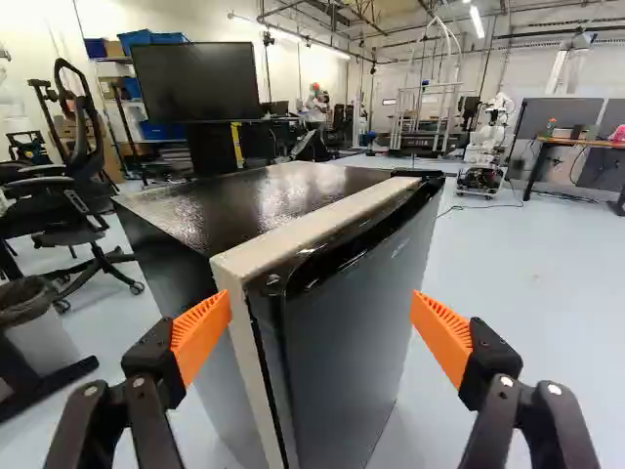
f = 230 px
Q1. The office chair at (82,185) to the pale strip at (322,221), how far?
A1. 142.6 cm

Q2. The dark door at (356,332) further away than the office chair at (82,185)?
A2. No

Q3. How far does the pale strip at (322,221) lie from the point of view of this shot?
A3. 27.7 cm

